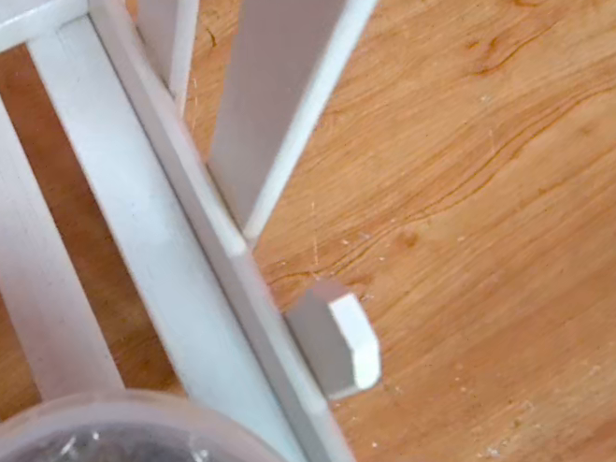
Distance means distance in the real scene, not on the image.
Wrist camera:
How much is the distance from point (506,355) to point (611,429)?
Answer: 5.2 centimetres
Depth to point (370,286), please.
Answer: 31.5 centimetres
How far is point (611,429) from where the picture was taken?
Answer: 32.2 centimetres
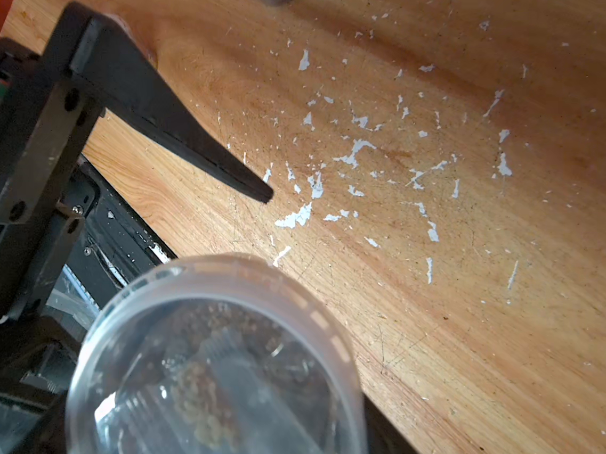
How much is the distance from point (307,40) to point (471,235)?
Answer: 20.9 centimetres
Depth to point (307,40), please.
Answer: 34.2 centimetres
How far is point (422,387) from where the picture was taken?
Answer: 32.0 centimetres
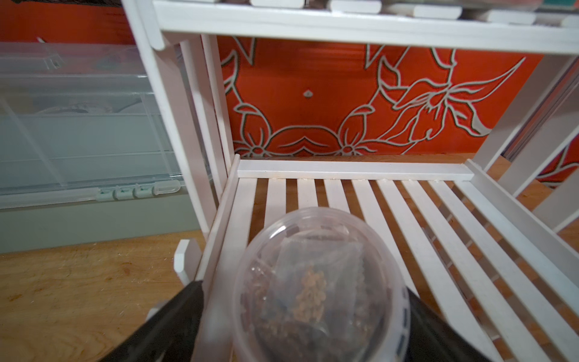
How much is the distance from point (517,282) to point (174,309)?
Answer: 22.5 centimetres
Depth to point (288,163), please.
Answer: 23.6 centimetres
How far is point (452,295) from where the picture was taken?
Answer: 14.3 centimetres
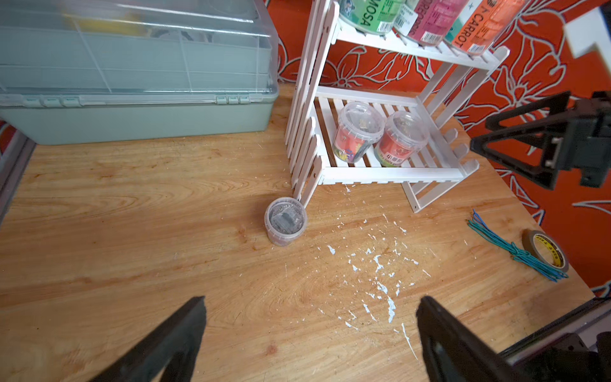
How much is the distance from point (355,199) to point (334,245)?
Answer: 11.7 centimetres
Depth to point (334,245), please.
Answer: 41.2 centimetres
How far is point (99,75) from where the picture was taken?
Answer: 30.7 centimetres
